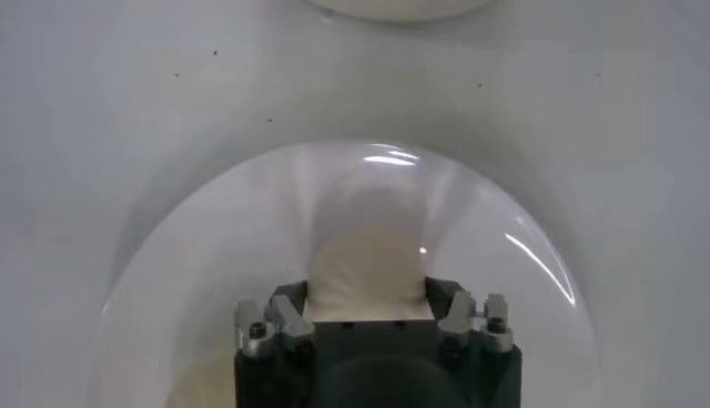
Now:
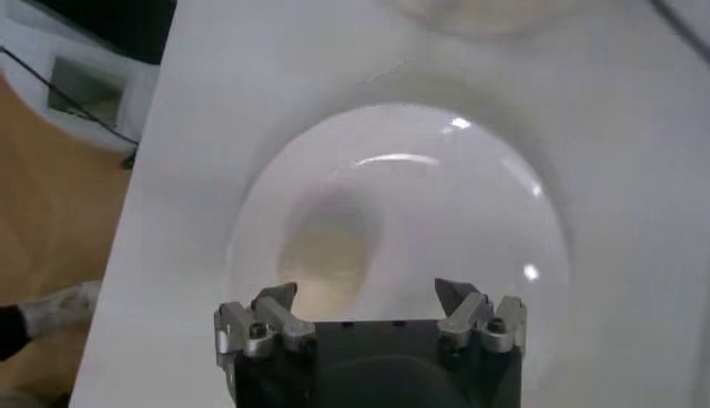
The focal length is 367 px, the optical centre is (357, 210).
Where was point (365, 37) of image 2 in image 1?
[255, 44]
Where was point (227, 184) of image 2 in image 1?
[84, 291]
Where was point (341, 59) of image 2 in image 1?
[224, 81]
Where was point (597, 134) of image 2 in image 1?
[597, 130]
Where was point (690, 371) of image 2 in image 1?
out of view
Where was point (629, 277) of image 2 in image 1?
[673, 318]
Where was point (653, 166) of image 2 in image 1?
[678, 161]
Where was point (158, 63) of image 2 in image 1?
hidden
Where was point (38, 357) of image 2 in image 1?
out of view
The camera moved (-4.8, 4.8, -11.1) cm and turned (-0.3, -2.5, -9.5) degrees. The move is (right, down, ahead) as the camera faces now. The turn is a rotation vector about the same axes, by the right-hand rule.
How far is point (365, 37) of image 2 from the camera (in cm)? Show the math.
In image 1: (255, 44)
Lens distortion: small
With the camera's turn undone = (255, 44) rotated by (0.3, 2.5, 9.5) degrees = (300, 30)
Shift in x = 300 - 365 = -65 px
Pixels from centre = 300 - 357 = -57 px
Depth = (focal length * move right - pixels from centre * move ahead) / shift = (367 * (-4.8) - (-57) * (-11.1)) / (-65) = (-1761.6 - 632.7) / (-65) = -2394.3 / (-65) = 36.8 cm
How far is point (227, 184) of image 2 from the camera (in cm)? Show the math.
In image 1: (84, 291)
Lens distortion: small
With the camera's turn undone = (84, 291) rotated by (0.3, 2.5, 9.5) degrees = (99, 243)
Shift in x = 99 - 227 = -128 px
Pixels from centre = 99 - 357 = -258 px
Depth = (focal length * move right - pixels from centre * move ahead) / shift = (367 * (-4.8) - (-258) * (-11.1)) / (-128) = (-1761.6 - 2863.8) / (-128) = -4625.4 / (-128) = 36.1 cm
